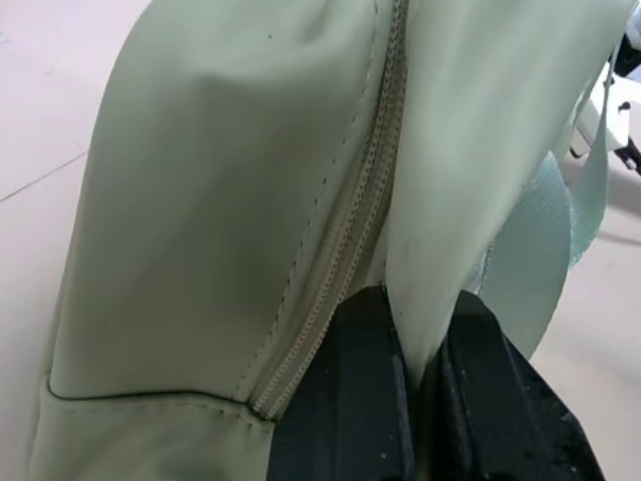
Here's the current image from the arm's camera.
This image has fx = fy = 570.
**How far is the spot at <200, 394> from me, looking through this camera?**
Looks like 0.112 meters.

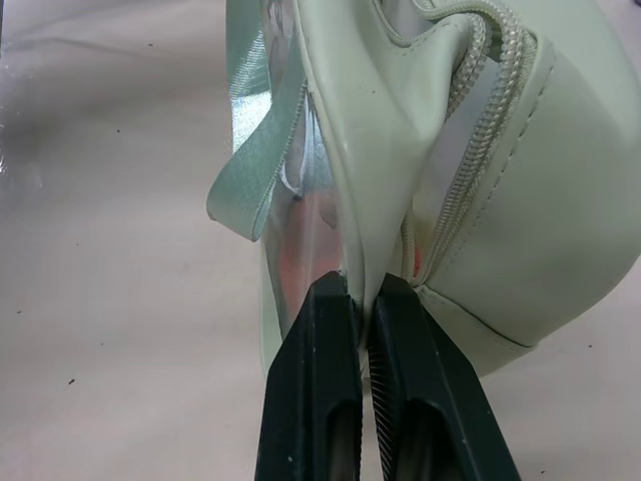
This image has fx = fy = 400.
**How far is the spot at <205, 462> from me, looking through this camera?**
Looks like 0.173 meters.

